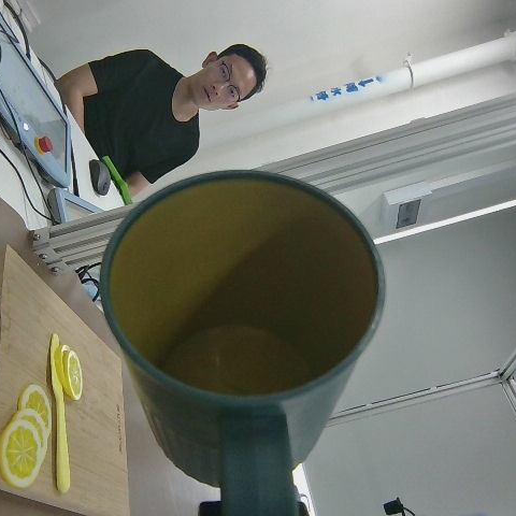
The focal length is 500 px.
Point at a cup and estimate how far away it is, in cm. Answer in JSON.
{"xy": [242, 278], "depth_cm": 18.4}
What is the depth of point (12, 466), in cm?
42.6
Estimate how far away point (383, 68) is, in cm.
286.0
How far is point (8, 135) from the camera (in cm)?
88.6
